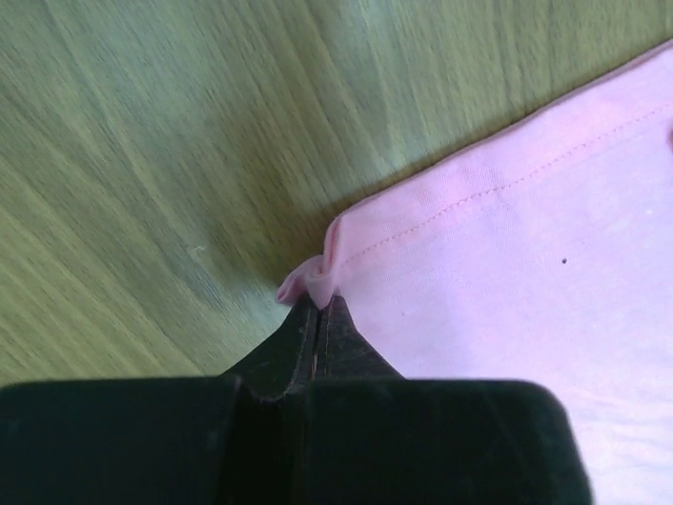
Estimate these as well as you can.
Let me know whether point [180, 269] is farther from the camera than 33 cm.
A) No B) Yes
A
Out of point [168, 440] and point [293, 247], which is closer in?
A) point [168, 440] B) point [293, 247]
A
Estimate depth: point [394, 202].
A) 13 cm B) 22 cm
A
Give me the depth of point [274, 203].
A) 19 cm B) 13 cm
B
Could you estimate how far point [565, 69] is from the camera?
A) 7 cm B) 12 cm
B
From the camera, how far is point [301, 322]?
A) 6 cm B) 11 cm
B
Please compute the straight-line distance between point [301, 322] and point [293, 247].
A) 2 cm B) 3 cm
B
